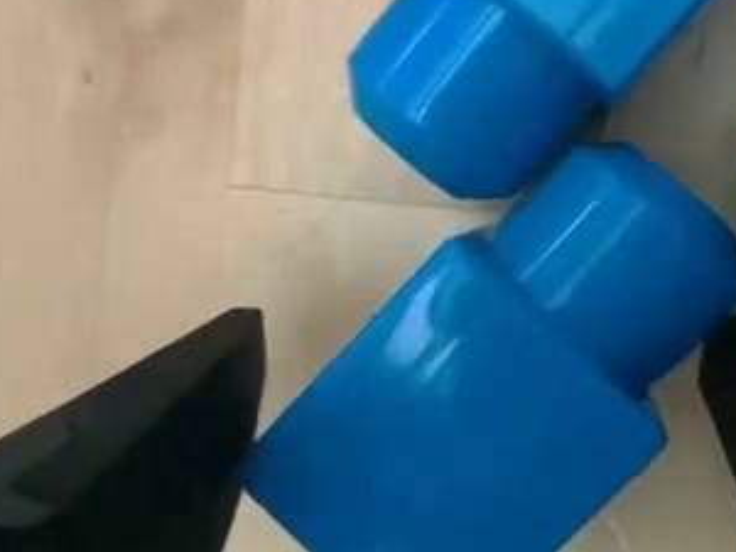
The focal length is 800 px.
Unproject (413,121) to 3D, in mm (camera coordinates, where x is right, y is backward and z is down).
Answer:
(5, -82, -16)

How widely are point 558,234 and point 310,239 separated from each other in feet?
0.167

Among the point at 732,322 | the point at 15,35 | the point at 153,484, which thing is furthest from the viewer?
the point at 15,35

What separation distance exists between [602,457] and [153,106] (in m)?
0.088

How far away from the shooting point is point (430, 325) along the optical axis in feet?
0.274

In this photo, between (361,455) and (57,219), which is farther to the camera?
(57,219)

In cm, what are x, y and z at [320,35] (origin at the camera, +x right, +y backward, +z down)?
(-0.7, -12.0, -3.7)

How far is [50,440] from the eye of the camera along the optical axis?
0.074 meters

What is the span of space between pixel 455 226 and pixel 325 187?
0.021 m

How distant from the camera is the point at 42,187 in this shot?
13.5 centimetres

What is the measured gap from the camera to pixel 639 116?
0.109 metres

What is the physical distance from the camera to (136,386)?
0.085 meters

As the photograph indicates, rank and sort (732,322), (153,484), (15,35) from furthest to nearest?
(15,35)
(732,322)
(153,484)

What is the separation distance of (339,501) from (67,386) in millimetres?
68

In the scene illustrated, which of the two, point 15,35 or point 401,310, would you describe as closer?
point 401,310

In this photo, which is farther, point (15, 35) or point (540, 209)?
point (15, 35)

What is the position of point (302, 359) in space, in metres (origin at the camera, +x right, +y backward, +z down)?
(-0.010, -0.126, 0.013)

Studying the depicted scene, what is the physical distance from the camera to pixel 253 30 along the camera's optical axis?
123 millimetres

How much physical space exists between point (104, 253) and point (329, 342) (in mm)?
41

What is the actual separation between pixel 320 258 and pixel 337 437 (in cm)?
4.2

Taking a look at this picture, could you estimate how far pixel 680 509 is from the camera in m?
0.114

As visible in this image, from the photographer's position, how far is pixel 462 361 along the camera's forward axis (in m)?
0.083

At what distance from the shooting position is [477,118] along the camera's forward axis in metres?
0.081
